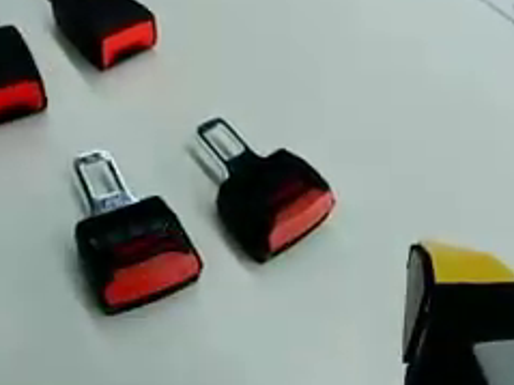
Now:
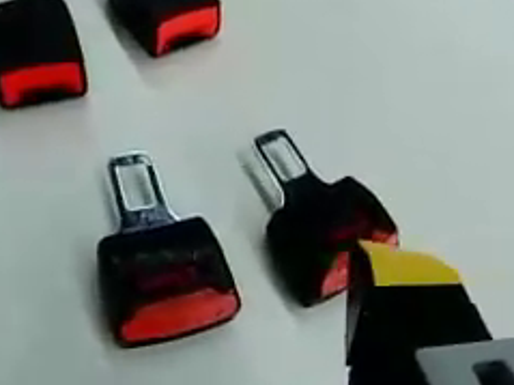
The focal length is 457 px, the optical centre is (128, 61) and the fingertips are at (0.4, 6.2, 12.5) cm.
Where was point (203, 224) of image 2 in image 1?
[160, 202]
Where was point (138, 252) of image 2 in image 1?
[110, 232]
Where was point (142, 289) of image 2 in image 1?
[115, 257]
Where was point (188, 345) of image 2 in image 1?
[162, 305]
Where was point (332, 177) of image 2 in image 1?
[267, 151]
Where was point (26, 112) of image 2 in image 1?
out of view
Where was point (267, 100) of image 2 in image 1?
[208, 94]
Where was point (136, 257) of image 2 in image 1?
[109, 236]
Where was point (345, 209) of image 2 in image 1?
[281, 176]
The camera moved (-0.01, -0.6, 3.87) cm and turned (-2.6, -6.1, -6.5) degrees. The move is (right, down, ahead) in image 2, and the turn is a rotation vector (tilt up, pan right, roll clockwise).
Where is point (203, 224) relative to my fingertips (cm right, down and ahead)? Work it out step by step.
Match in image 1: (160, 202)
Lens distortion: too large to triangulate
Estimated depth ≈ 17.7 cm
Right of the camera ≈ 3.0 cm
Down from the camera ≈ 6.7 cm
Offset = (right, down, depth) - fingertips = (3.0, 6.7, 17.7) - (0.4, 6.2, 12.5) = (2.6, 0.5, 5.2) cm
Between the fingers? no
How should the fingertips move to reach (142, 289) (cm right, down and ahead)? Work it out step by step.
Match in image 1: (115, 257)
Lens distortion: too large to triangulate
Estimated depth ≈ 15.5 cm
Right of the camera ≈ 0.5 cm
Down from the camera ≈ 8.5 cm
Offset = (right, down, depth) - fingertips = (0.5, 8.5, 15.5) - (0.4, 6.2, 12.5) = (0.1, 2.3, 3.0) cm
Between the fingers? no
